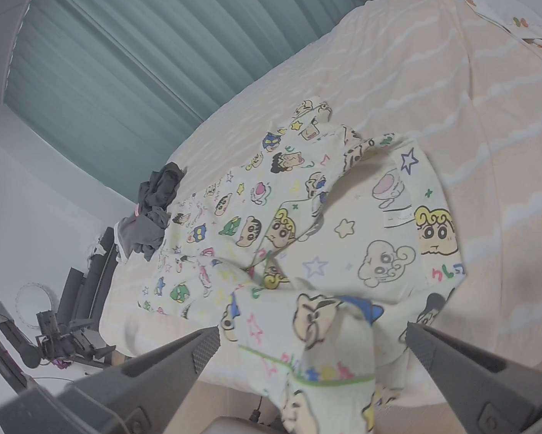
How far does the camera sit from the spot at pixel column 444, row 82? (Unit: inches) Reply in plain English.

The distance between the lens and the spot at pixel column 444, row 82 is 7.2 inches.

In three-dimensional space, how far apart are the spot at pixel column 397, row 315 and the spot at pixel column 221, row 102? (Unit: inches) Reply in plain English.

The distance separating the spot at pixel column 397, row 315 and the spot at pixel column 221, row 102 is roughly 74.6 inches.

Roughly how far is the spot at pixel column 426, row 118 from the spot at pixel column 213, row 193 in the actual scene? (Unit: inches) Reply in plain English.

A straight line from the spot at pixel column 426, row 118 to the spot at pixel column 213, row 193 would be 17.1 inches long.

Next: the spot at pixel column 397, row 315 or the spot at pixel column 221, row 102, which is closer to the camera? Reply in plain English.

Looking at the spot at pixel column 397, row 315 and the spot at pixel column 221, row 102, what sits nearer the lens is the spot at pixel column 397, row 315.

